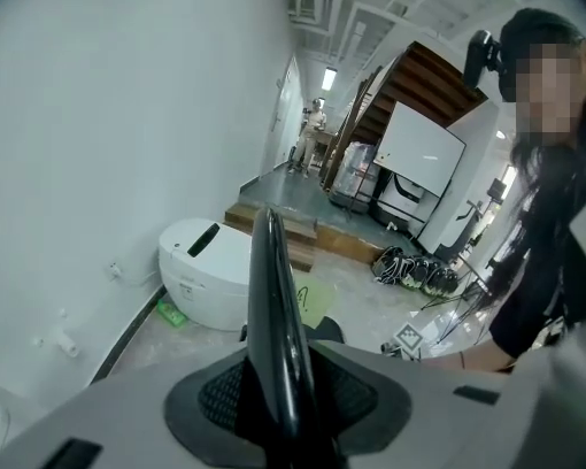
Checking: how far is the spot at pixel x=172, y=153 from the spot at pixel x=421, y=310?
A. 571.0 centimeters
B. 1206.4 centimeters
C. 127.9 centimeters
D. 270.2 centimeters
=> D. 270.2 centimeters
What's the depth to the spot at pixel x=421, y=310?
A. 167.9 centimeters
B. 89.2 centimeters
C. 47.4 centimeters
=> A. 167.9 centimeters
Work out how far the spot at pixel x=157, y=173 is from the camera's viewpoint.
A. 49.0 centimeters
B. 32.7 centimeters
C. 73.4 centimeters
D. 110.1 centimeters
=> C. 73.4 centimeters
Please report how much more distance separates the camera from the spot at pixel x=391, y=143 than from the spot at pixel x=136, y=228.
A. 97.9 centimeters
B. 144.0 centimeters
C. 211.8 centimeters
=> B. 144.0 centimeters
Estimate the distance between the camera and the spot at pixel x=172, y=153.
A. 153.6 centimeters
B. 80.0 centimeters
C. 41.7 centimeters
D. 295.0 centimeters
=> B. 80.0 centimeters
Is the spot at pixel x=162, y=161 less than 200 centimeters out from the lens?
A. No
B. Yes
=> B. Yes
